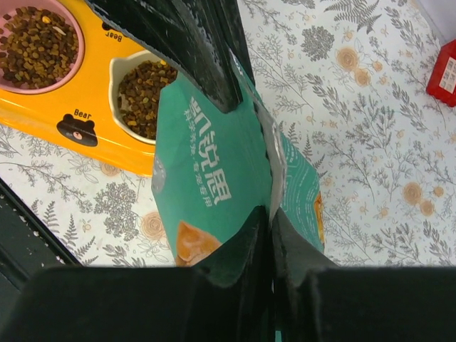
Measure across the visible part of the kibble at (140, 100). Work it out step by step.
Actual span ~ 9.8 cm
Opposite edges: (131, 129), (154, 62)
Span in the image = sqrt((154 - 131)**2 + (129 - 62)**2) = 71 px
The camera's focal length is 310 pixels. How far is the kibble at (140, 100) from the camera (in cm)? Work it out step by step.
Depth = focal length * actual span / span in the image = 310 * 9.8 / 71 = 42.8 cm
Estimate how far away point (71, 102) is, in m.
0.39
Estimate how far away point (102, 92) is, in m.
0.40
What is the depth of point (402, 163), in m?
0.55
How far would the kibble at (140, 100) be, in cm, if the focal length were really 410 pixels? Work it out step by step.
Depth = focal length * actual span / span in the image = 410 * 9.8 / 71 = 56.6 cm
